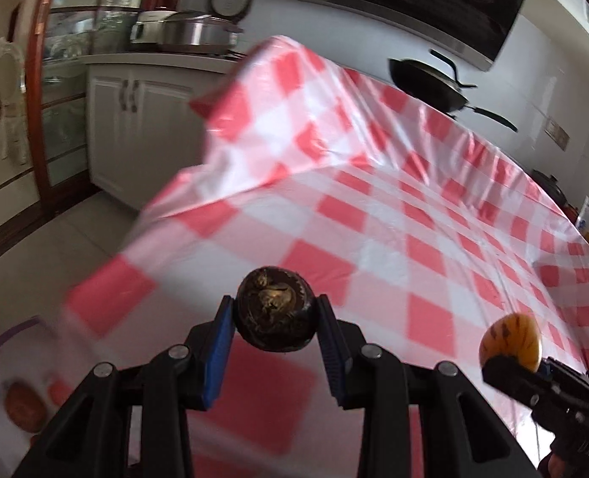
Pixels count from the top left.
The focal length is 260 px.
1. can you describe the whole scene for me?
a robot gripper is holding a dark round object above a surface covered with a checked cloth in what looks like a kitchen. there's cookware in the background, along with a pale cabinet and a glass-fronted cabinet with a dark wooden frame. part of another black mechanical device shows at the right edge, near a yellowish round object.
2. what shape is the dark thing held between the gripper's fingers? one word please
round
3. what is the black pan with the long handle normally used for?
it's normally used for cooking food on a stove.
4. Please estimate how far the dark brown round fruit @ (274, 308) lies from the black pan @ (430, 83). (in millimeters)
My estimate is 804 millimetres.
